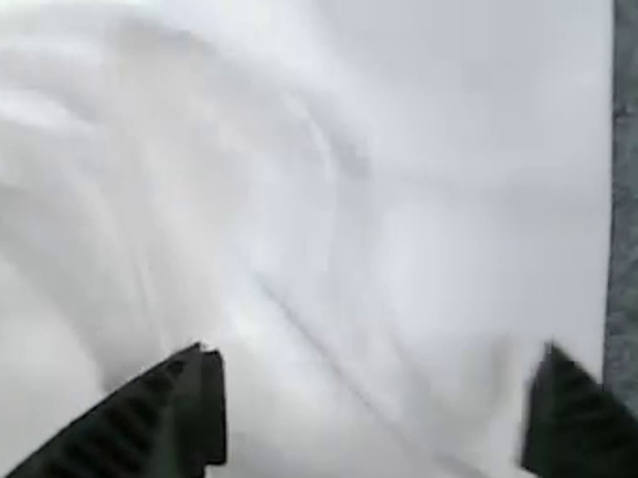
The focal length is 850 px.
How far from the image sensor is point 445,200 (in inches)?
5.67

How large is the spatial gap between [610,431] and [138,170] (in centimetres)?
8.1

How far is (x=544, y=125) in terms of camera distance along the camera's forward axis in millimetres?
139

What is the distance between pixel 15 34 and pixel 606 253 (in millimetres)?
103

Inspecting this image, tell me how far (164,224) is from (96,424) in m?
0.042

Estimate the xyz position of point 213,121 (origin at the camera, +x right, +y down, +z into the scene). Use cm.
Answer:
(-1.7, -1.9, 13.6)

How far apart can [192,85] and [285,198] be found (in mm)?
24

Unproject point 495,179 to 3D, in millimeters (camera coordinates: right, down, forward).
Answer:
(29, -10, 143)

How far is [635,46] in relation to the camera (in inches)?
5.31

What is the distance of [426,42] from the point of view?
0.437ft

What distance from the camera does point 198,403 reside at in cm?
12.2

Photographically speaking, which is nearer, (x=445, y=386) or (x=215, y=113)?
(x=215, y=113)

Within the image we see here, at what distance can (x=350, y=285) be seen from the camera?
0.149m

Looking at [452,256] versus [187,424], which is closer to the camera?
[187,424]

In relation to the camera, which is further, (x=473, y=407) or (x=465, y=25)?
(x=473, y=407)

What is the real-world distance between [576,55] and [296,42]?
43 millimetres

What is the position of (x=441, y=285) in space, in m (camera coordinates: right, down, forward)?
(0.021, 0.008, 0.151)

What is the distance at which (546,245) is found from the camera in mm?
148

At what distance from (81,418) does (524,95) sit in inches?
3.25

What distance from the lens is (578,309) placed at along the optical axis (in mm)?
154

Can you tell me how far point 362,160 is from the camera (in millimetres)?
140
